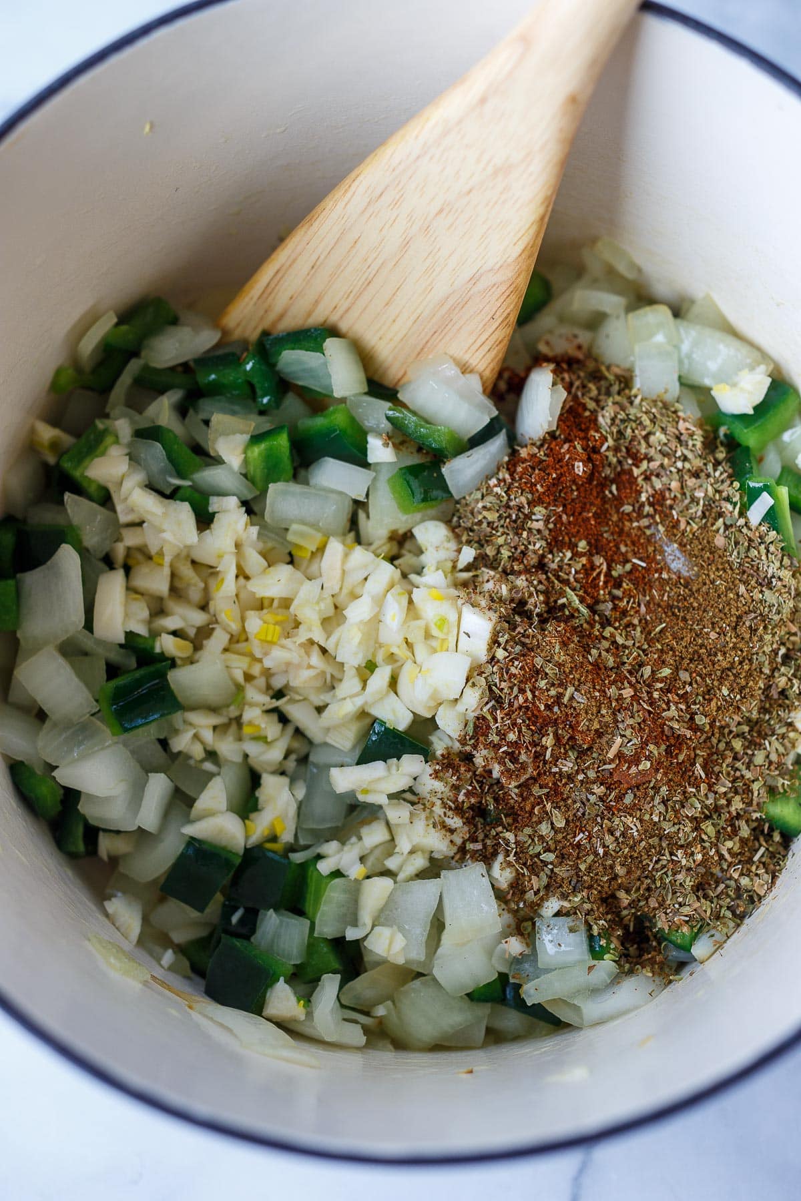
how long is the thing, the diced white onion at (608, 1001)
I need it in centimeters.
Answer: 2.5
What's the diced jalapeño piece at (243, 974)'s width? I need it in centimeters.
Answer: 1.6
Camera distance of the diced jalapeño piece at (243, 974)? I need it in centimeters.
Answer: 28.5
